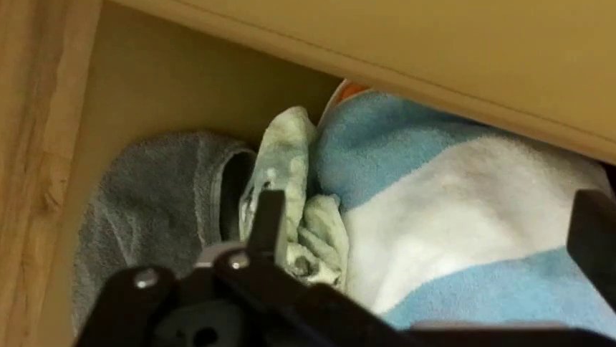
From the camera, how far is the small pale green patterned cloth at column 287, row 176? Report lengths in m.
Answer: 0.405
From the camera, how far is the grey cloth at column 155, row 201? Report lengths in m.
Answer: 0.456
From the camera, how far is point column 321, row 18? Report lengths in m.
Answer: 0.238
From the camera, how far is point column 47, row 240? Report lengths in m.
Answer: 1.093
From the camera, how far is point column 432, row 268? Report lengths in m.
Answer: 0.401
